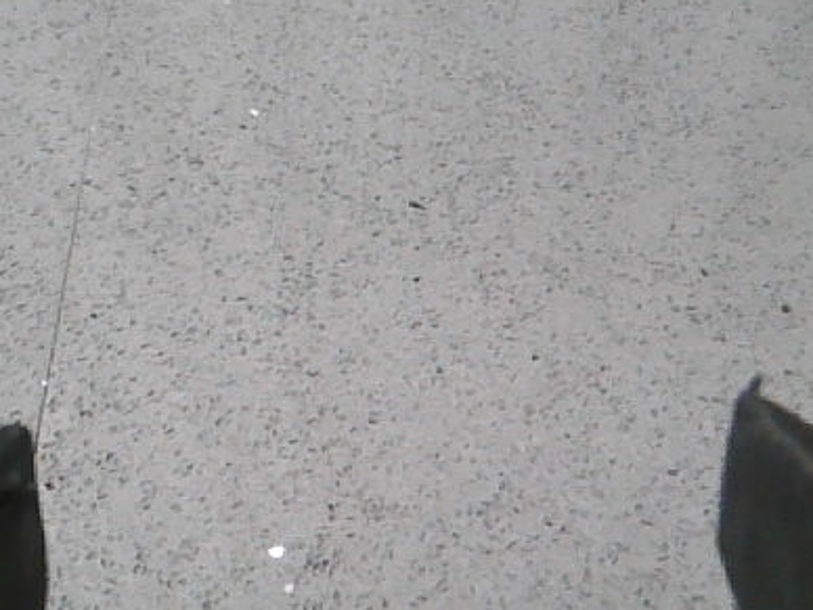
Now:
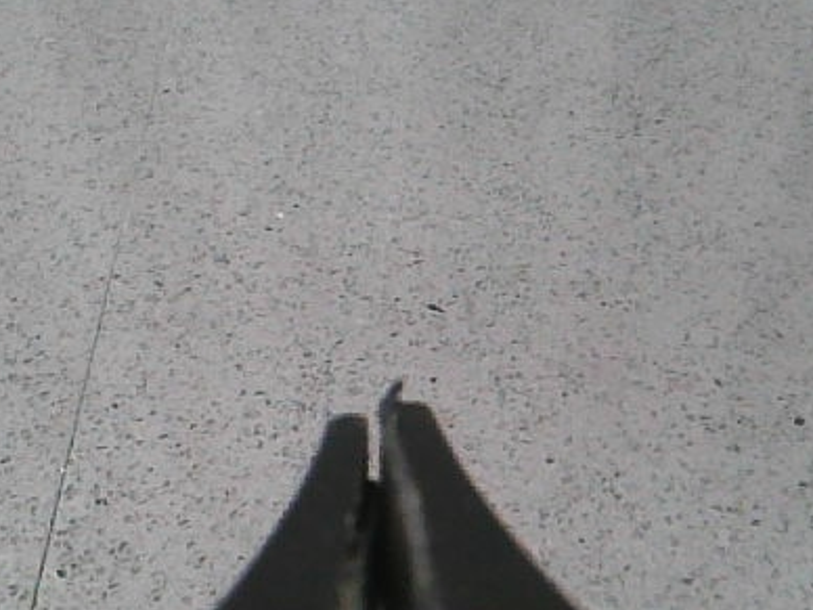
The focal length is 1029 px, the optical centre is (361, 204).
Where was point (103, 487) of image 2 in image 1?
[87, 399]
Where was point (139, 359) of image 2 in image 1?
[116, 267]
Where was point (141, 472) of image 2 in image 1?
[124, 383]
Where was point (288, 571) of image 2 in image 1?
on the gripper
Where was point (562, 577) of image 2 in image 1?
[549, 472]
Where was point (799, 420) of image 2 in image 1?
[785, 307]
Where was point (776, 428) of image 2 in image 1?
[761, 317]
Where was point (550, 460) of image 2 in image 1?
[534, 356]
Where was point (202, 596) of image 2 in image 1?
[191, 503]
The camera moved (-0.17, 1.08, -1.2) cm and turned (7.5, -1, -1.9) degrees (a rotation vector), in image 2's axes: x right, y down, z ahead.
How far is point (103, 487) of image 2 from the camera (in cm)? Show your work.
Same point in image 1: (87, 399)
Lens distortion: small
Without the rotation = (87, 399) rotated by (-7.5, 1, 1.9) degrees = (89, 532)
Shift in y = 532 − 487 = 45 px
Pixels from centre = 532 − 204 = 328 px
Depth = (focal length × move down − pixels from centre × move ahead) / shift = (1029 × 1.08 − 328 × (-1.2)) / 45 = (1111.32 − (-393.6)) / 45 = 1504.92 / 45 = 33.4 cm
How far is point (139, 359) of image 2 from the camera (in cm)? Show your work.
Same point in image 1: (116, 267)
Lens distortion: small
Without the rotation = (116, 267) rotated by (-7.5, 1, 1.9) degrees = (127, 395)
Shift in y = 395 − 359 = 36 px
Pixels from centre = 395 − 204 = 191 px
Depth = (focal length × move down − pixels from centre × move ahead) / shift = (1029 × 1.08 − 191 × (-1.2)) / 36 = (1111.32 − (-229.2)) / 36 = 1340.52 / 36 = 37.2 cm
